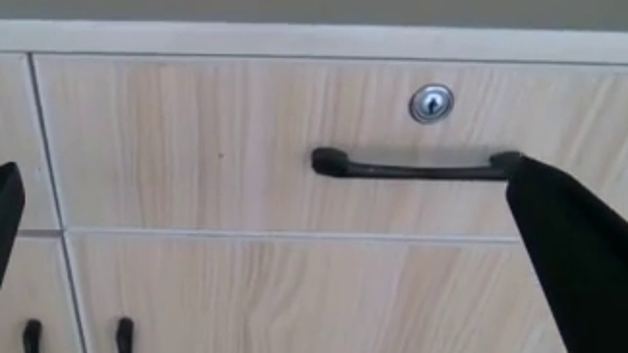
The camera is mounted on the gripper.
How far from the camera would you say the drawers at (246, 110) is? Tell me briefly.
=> Measured from the camera, the drawers at (246, 110) are 371mm away.
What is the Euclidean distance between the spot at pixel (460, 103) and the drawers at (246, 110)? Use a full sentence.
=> A string stretched from the spot at pixel (460, 103) to the drawers at (246, 110) would measure 125mm.
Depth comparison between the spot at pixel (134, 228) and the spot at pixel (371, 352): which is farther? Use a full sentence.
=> Between the spot at pixel (134, 228) and the spot at pixel (371, 352), the one lying at greater depth is the spot at pixel (371, 352).
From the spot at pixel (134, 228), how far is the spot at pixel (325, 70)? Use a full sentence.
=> The segment joining the spot at pixel (134, 228) and the spot at pixel (325, 70) has a length of 168mm.
